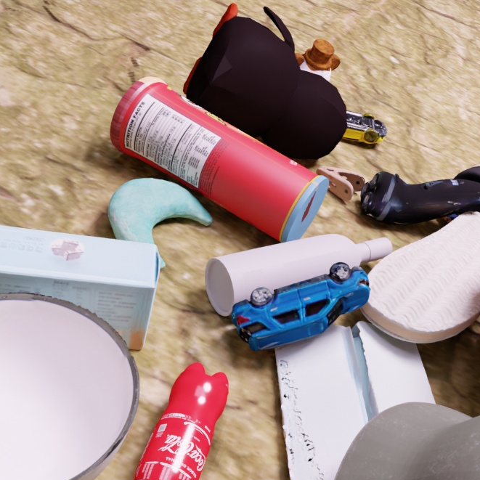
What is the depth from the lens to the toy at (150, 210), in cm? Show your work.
Opposite edges: (107, 216), (211, 216)
Physical span across the view ≈ 9.8 cm
Apparent span = 211 - 107 = 104 px
Focal length ≈ 670 px
Distance from the camera = focal length * physical span / apparent span = 670 * 9.8 / 104 = 63.1 cm
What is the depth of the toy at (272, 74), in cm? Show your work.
Opposite edges: (208, 43), (346, 125)
Physical span across the view ≈ 18.2 cm
Apparent span = sqrt((346 - 208)^2 + (125 - 43)^2) = 161 px
Distance from the camera = focal length * physical span / apparent span = 670 * 18.2 / 161 = 75.7 cm
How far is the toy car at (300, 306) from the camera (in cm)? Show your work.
Opposite edges: (236, 328), (369, 285)
Physical span across the view ≈ 11.8 cm
Apparent span = sqrt((369 - 236)^2 + (328 - 285)^2) = 140 px
Distance from the camera = focal length * physical span / apparent span = 670 * 11.8 / 140 = 56.5 cm
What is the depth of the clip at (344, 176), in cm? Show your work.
Opposite edges: (320, 167), (361, 189)
Physical span across the view ≈ 5.6 cm
Apparent span = sqrt((361 - 320)^2 + (189 - 167)^2) = 47 px
Distance from the camera = focal length * physical span / apparent span = 670 * 5.6 / 47 = 79.8 cm
